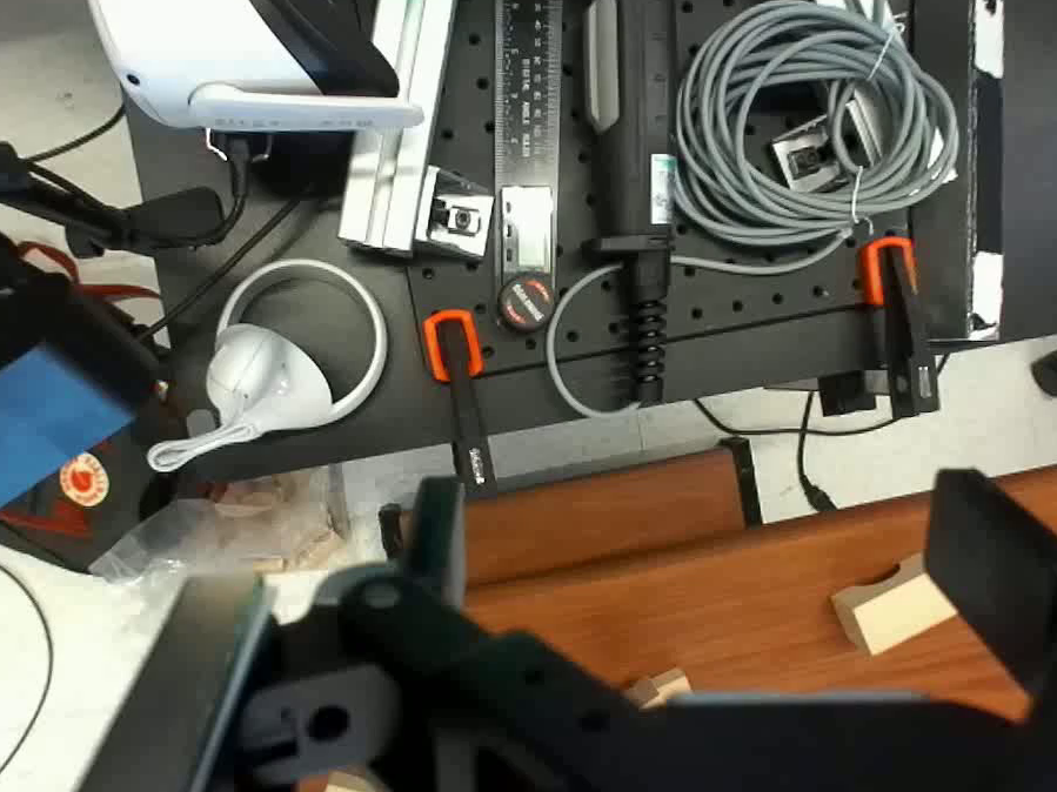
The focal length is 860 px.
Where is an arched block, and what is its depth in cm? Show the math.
Pixel: (894, 610)
Endpoints: (879, 581), (908, 640)
Size in the image = √((908 − 879)² + (640 − 581)²) = 66 px
Physical size ≈ 3.7 cm
Distance from the camera = focal length × physical size ÷ size in the image = 860 × 3.7 ÷ 66 = 48.2 cm
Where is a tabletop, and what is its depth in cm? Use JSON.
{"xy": [764, 612], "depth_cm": 50.8}
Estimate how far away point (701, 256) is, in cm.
51.9
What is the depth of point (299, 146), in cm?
48.9
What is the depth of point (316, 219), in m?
0.497
